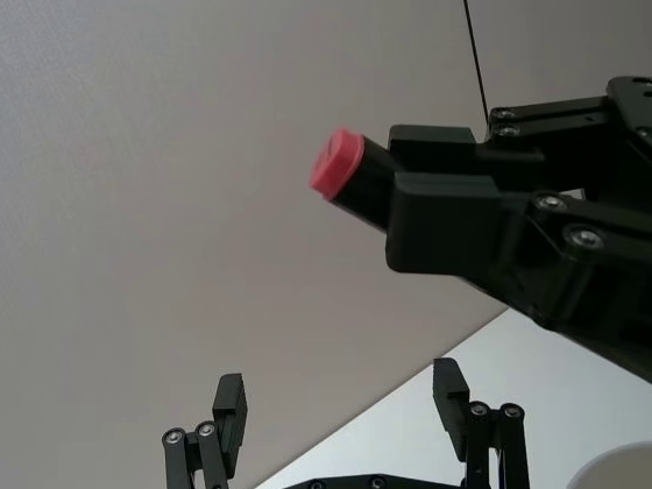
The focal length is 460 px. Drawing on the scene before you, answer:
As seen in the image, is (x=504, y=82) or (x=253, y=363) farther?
(x=504, y=82)

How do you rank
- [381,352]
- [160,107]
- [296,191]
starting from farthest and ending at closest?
[381,352] → [296,191] → [160,107]

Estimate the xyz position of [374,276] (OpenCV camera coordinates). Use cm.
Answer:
(4.1, 2.7, 39.5)

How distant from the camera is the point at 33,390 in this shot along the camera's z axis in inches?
10.88

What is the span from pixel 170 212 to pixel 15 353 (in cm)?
12.2

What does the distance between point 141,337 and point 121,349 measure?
0.01 m

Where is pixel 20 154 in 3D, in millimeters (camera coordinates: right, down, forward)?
(-174, -51, 256)

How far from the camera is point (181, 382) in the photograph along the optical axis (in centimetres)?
32.2

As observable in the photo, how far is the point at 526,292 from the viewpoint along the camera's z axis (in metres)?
0.09

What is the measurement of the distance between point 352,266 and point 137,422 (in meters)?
0.19

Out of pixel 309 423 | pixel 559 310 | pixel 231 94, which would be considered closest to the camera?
pixel 559 310

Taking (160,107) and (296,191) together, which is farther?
(296,191)

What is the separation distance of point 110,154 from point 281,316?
0.17m

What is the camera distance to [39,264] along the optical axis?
0.881 feet

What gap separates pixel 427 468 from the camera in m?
0.34

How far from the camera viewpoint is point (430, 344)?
44.0 centimetres

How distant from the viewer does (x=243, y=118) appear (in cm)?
31.7

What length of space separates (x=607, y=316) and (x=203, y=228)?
0.873ft

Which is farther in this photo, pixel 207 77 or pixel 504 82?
pixel 504 82

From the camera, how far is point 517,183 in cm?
10.9

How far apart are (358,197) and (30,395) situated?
10.94 inches

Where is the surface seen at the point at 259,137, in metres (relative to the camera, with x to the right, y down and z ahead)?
(-0.048, -0.076, 0.325)

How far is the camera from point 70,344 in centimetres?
28.3
